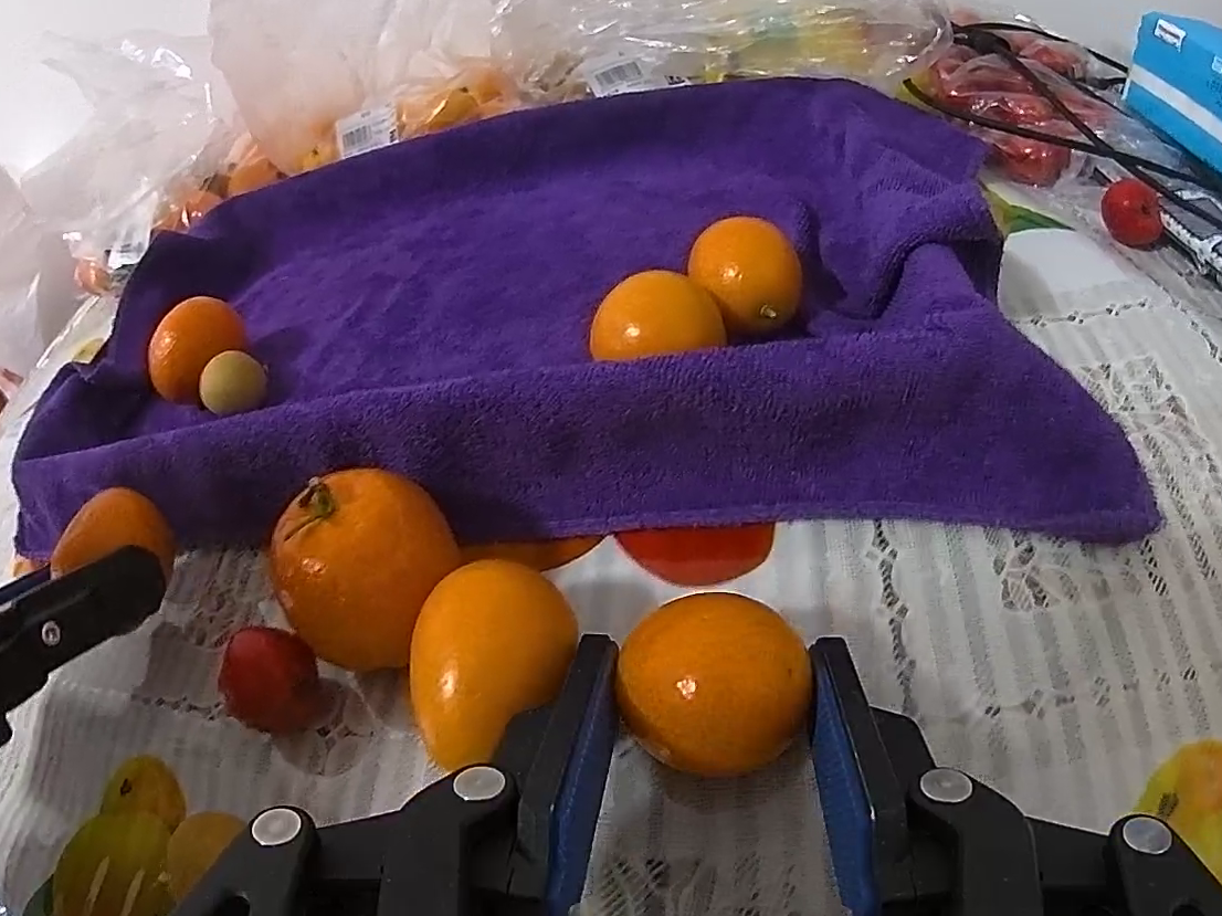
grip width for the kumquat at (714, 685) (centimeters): 3.2
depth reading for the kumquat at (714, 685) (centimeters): 10.1
